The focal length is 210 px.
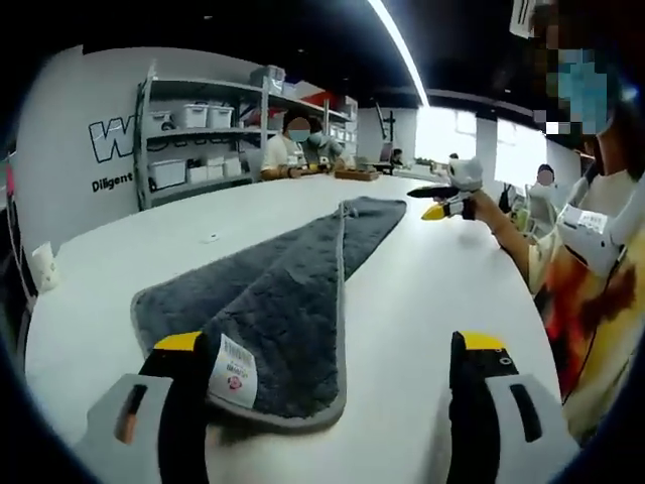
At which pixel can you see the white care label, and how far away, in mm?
(234, 371), 107 mm

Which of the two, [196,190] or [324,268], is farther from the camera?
[196,190]

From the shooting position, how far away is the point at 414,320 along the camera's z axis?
0.202 meters

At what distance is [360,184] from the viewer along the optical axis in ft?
3.943

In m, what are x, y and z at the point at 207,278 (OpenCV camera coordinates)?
(-0.158, 0.049, 0.249)

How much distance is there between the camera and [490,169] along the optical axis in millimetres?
4094

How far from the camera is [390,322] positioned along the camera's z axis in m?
0.202

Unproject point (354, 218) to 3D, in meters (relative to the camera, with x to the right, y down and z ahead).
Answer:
(0.066, -0.056, 0.504)

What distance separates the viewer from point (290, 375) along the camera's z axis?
13.5 cm

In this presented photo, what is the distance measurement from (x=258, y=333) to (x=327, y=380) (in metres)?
0.070

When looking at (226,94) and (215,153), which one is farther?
(215,153)

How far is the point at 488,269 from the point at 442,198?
0.738 ft

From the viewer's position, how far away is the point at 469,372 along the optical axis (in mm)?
61

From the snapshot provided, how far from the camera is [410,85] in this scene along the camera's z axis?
3679 millimetres

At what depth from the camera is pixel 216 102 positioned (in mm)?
2131

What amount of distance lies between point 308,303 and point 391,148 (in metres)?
2.261

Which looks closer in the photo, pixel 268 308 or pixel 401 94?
pixel 268 308

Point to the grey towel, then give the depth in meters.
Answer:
(292, 293), 0.223 meters

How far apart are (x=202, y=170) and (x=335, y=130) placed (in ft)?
9.437
